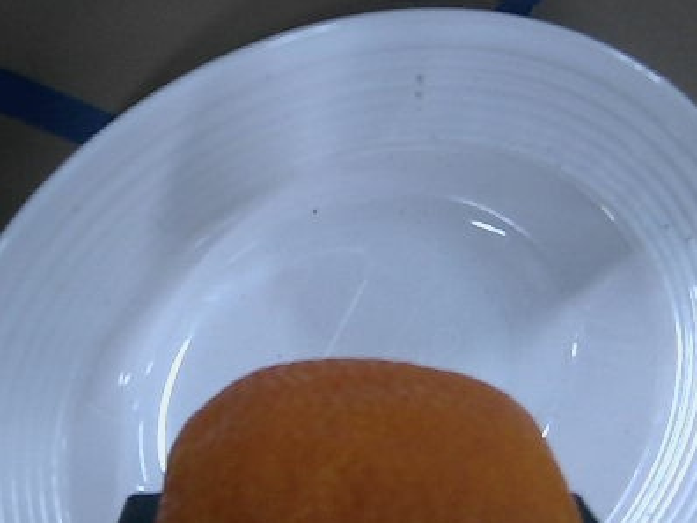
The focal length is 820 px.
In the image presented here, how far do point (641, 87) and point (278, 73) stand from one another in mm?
87

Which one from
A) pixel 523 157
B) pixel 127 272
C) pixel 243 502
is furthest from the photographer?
pixel 523 157

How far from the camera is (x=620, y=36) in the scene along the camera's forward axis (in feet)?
0.736

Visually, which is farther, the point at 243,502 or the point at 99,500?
the point at 99,500

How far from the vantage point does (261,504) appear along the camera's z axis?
0.128m

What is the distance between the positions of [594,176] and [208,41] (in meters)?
0.100

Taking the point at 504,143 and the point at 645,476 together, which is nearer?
the point at 504,143

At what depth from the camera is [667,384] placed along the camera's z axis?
0.796 feet

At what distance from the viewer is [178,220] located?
179 millimetres

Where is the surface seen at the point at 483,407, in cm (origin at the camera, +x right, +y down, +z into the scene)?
(2.4, 2.6, 14.9)

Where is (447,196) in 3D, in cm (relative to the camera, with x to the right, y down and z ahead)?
(2.5, -1.6, 20.8)

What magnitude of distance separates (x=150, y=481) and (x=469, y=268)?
0.104 m

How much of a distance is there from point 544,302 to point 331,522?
129 mm

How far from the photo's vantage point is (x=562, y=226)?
21.9cm

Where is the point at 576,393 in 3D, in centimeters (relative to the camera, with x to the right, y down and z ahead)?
(6.8, 3.9, 25.2)

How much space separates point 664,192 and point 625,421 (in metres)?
0.075

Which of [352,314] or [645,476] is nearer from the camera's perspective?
[352,314]

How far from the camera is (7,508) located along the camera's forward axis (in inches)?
7.48

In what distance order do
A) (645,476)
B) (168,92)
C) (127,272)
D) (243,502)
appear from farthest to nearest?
(645,476)
(127,272)
(168,92)
(243,502)

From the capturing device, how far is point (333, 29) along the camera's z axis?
0.164m

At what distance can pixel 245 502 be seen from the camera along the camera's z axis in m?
0.129

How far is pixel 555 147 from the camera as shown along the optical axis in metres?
0.200

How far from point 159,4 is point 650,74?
0.377ft
